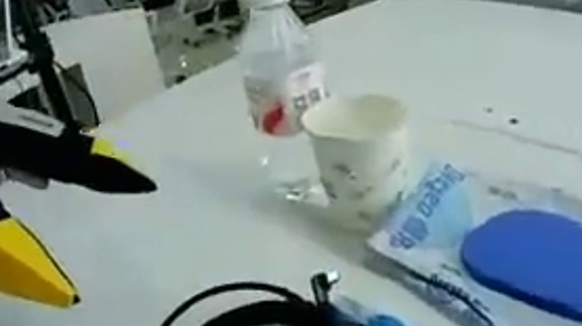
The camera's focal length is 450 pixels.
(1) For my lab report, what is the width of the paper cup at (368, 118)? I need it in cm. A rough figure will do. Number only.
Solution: 6
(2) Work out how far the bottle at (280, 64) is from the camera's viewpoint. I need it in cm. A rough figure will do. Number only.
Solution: 31
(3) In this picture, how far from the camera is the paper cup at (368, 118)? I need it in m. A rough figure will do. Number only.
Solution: 0.31
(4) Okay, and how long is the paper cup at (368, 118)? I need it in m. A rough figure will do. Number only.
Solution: 0.10
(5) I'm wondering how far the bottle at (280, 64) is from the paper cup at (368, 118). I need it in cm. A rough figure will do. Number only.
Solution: 7
